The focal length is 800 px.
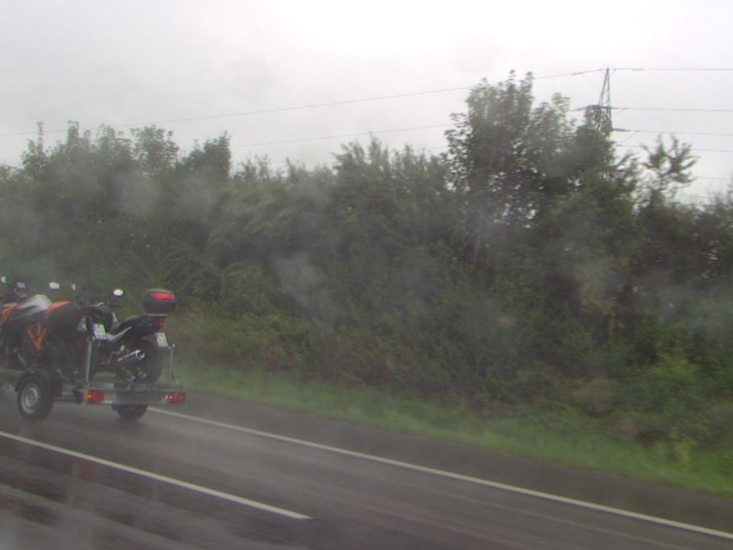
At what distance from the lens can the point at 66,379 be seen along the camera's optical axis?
9.85 m

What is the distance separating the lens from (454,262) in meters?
22.7

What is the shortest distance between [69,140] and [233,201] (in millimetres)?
9752

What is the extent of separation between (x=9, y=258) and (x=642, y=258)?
76.0 ft

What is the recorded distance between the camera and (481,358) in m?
18.4

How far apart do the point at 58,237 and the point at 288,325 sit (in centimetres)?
1435

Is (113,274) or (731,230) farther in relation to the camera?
(113,274)

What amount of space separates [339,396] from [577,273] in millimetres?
6780

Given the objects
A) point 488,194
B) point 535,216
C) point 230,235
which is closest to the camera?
point 488,194

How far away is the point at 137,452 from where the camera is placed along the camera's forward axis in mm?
8613

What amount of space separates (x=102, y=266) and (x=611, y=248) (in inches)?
621

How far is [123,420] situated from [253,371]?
11.3 m

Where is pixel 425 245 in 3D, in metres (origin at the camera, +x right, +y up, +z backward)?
(1.68, 0.77, -22.64)

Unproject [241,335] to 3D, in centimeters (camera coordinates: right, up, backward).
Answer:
(-335, -157, -2124)

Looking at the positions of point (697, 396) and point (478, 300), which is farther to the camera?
point (478, 300)

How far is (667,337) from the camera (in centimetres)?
1831

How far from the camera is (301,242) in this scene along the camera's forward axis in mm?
24504

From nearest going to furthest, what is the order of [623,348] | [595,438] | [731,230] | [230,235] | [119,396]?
1. [119,396]
2. [595,438]
3. [623,348]
4. [731,230]
5. [230,235]

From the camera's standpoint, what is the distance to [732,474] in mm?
13916

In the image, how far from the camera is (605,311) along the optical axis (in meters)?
18.9

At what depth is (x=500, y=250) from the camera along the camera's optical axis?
74.0 feet

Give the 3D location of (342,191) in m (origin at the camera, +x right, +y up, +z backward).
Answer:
(-0.72, 2.43, -24.59)

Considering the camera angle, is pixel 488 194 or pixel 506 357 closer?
pixel 506 357
